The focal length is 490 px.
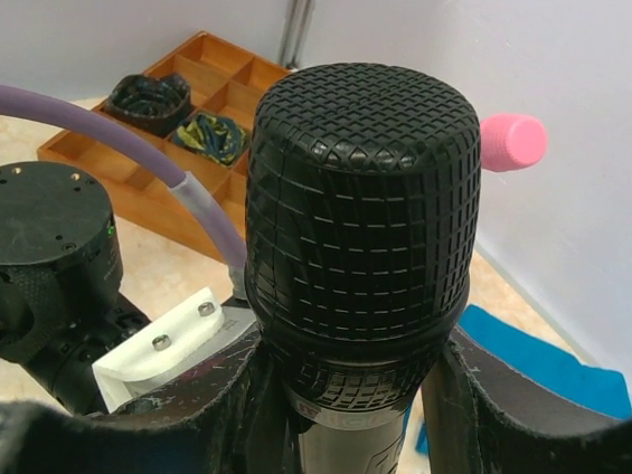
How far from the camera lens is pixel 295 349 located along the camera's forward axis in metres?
0.098

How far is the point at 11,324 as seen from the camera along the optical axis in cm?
21.6

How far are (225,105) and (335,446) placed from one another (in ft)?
2.122

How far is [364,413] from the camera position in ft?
0.355

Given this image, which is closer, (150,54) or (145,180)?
(145,180)

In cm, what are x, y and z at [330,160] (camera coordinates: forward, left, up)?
(7.5, -0.2, 1.2)

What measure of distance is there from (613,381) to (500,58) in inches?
16.91

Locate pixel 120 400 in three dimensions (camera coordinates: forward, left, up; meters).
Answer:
(0.178, 0.069, -0.058)

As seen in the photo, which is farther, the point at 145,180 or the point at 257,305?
the point at 145,180

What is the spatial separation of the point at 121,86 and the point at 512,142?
18.33 inches

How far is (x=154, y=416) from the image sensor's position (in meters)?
0.069

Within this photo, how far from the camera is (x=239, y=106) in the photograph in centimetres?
70.6

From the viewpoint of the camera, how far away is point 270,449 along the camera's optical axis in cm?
9.3

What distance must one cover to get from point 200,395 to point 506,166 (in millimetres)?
332

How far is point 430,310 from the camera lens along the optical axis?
3.62 inches

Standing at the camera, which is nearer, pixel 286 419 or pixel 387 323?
pixel 387 323

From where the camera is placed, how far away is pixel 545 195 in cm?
61.1

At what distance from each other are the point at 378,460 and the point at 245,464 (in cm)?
6.1

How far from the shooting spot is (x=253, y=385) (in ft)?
0.298

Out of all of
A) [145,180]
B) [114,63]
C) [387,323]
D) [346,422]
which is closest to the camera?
[387,323]

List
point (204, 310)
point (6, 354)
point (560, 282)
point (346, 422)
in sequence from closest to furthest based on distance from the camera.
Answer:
1. point (346, 422)
2. point (204, 310)
3. point (6, 354)
4. point (560, 282)

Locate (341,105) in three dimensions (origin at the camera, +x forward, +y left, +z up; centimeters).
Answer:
(8.3, -0.5, 2.2)

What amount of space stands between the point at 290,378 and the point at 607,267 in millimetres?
601
